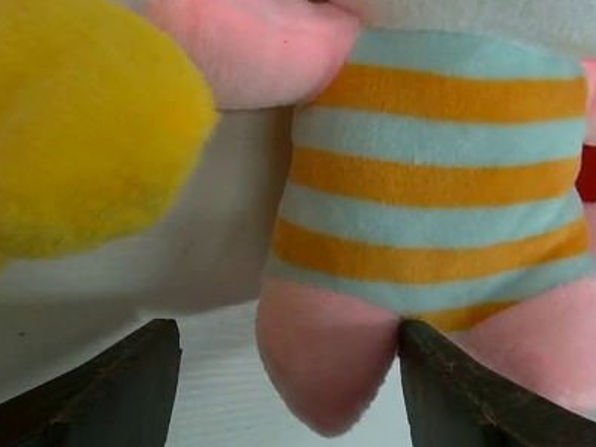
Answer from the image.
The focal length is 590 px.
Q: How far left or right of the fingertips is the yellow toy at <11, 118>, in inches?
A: left: 1.1
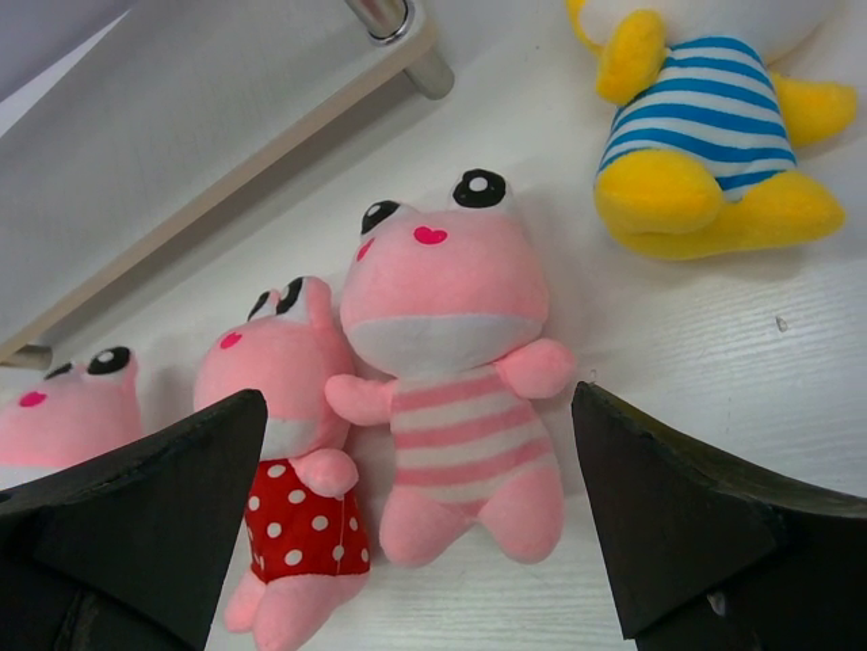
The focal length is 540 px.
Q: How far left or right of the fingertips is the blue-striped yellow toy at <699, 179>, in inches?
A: right: 4.3
